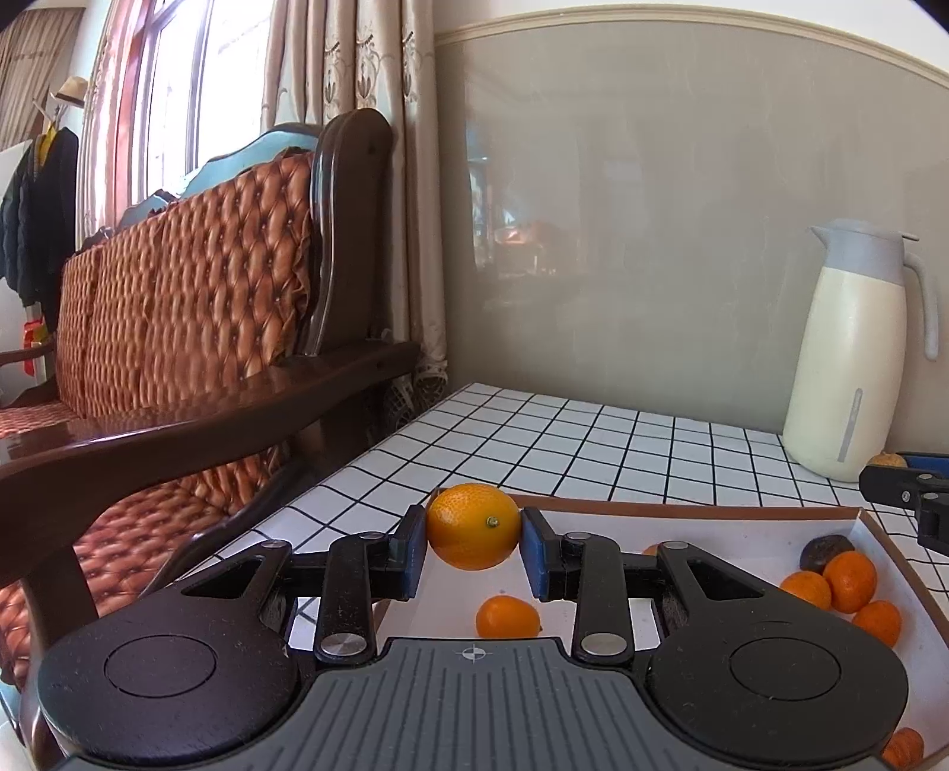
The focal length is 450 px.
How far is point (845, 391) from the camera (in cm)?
33.0
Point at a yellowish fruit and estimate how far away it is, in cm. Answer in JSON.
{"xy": [473, 523], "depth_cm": 14.0}
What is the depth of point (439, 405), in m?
0.567
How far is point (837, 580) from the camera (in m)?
0.192
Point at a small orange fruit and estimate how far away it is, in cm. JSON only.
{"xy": [502, 617], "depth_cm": 21.3}
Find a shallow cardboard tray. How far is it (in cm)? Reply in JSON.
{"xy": [763, 542], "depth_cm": 26.1}
